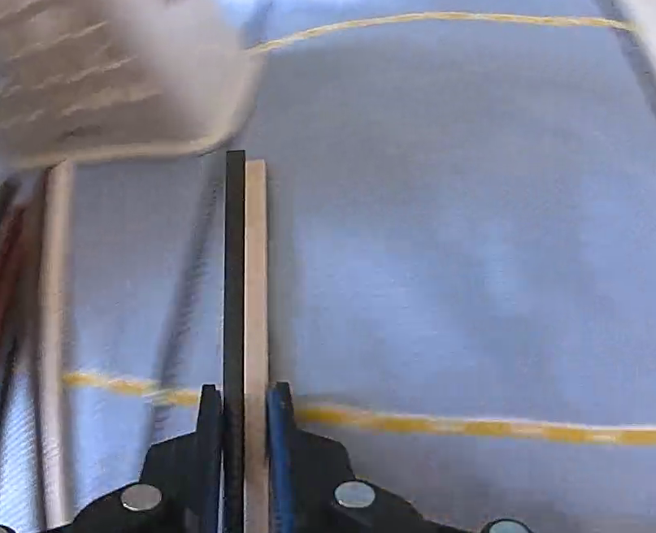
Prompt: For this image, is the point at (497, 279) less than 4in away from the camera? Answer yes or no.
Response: no

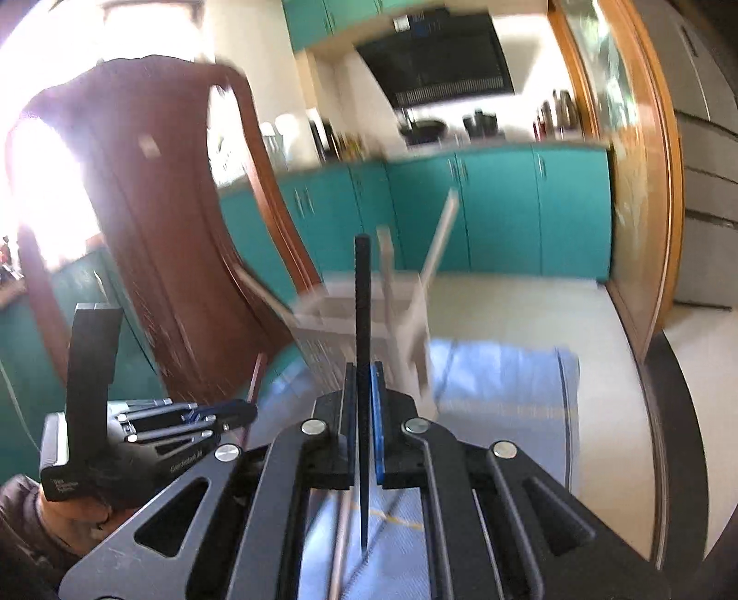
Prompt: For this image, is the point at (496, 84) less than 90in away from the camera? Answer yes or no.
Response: yes

